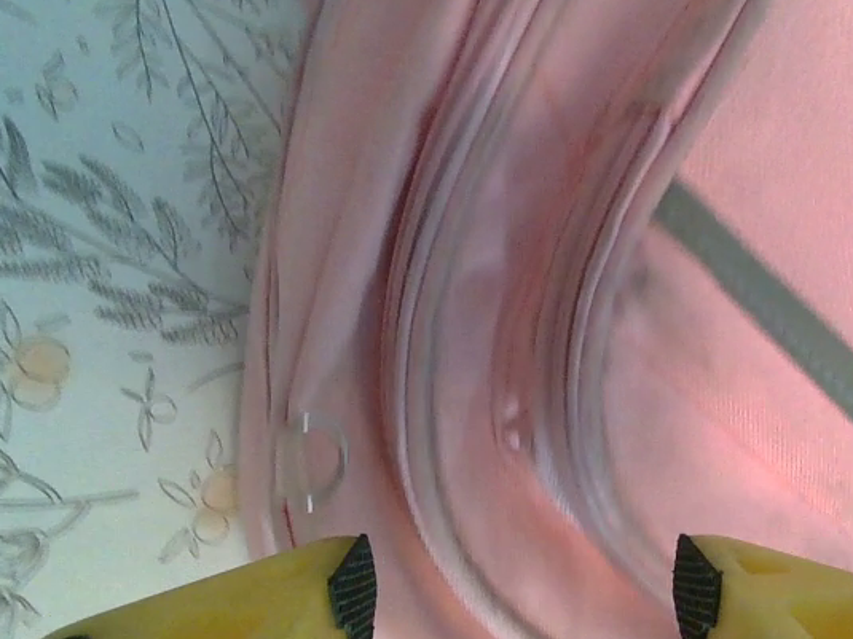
1. Am I supposed to move up or down in my camera frame to point at the bench cover at (112, 193)?
up
2. What is the forward (approach-axis) distance from the jaw tips to the bench cover at (112, 193)? Answer in inches. Leave out the unit.
3.7
3. Does the bench cover at (112, 193) lie left or right of the jaws?
left
